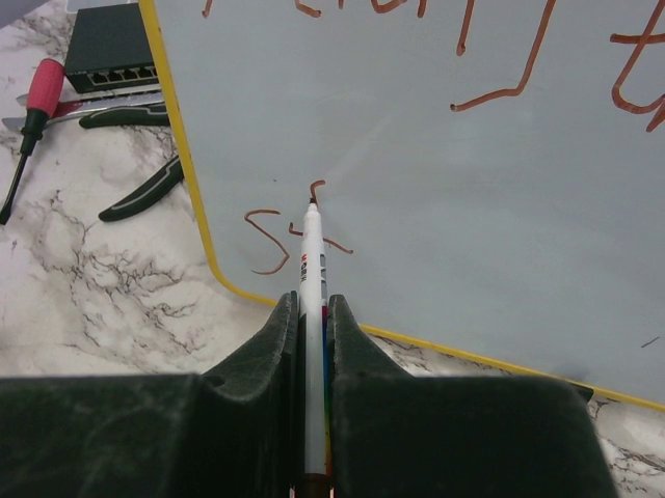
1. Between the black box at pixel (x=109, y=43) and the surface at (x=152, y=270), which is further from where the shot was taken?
The black box at pixel (x=109, y=43).
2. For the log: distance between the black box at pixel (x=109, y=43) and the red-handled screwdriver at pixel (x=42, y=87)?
3.1 inches.
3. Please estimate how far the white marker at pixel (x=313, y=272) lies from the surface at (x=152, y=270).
7.9 inches.
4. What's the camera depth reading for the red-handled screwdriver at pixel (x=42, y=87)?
14.2 inches.
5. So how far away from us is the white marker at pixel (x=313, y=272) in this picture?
6.0 inches.
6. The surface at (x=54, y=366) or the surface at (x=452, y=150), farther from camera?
The surface at (x=54, y=366).
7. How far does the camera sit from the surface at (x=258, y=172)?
7.7 inches.
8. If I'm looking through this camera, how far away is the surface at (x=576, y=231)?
6.7 inches.
